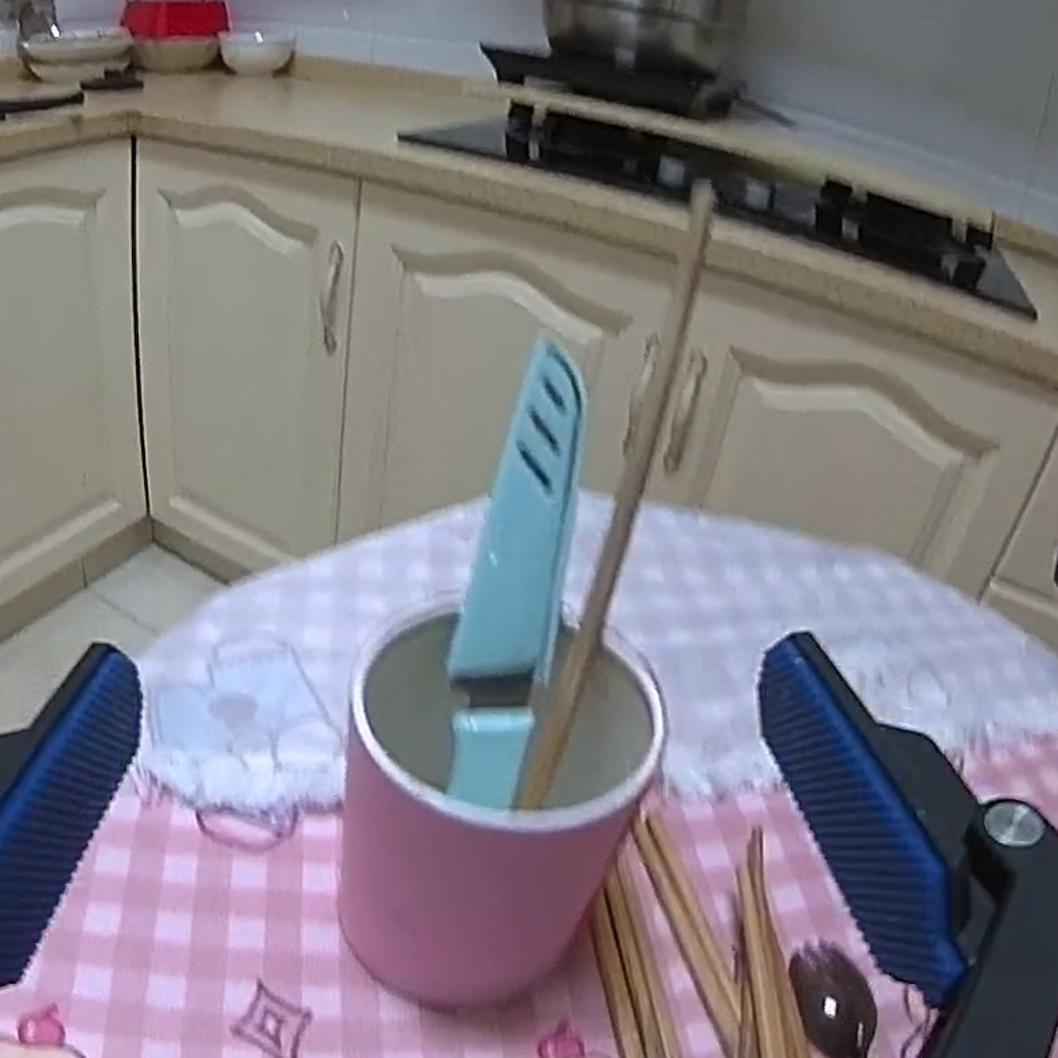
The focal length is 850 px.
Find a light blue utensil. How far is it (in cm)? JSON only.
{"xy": [511, 607], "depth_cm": 23.1}
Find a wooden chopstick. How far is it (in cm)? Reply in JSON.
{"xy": [549, 737], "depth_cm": 22.3}
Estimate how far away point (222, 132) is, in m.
1.025
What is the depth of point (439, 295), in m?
0.966
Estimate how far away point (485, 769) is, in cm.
22.3
